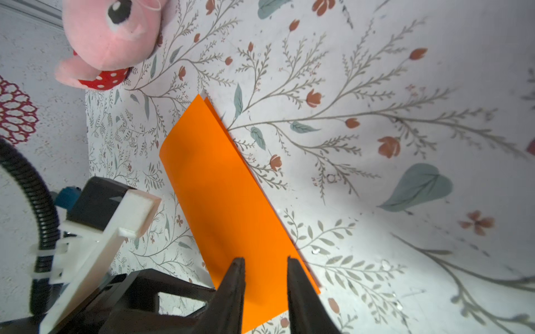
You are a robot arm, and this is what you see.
Does the extended centerline of the gripper come within 24 millimetres of the orange paper near <236, 227>? -> Nope.
What is the fingertip distance to the pink plush toy near <112, 29>, in millimetres? -> Approx. 264 millimetres.
Determine if the end effector, advanced 30 millimetres along its pointing direction, would still be short of the orange paper near <236, 227>. -> Yep.
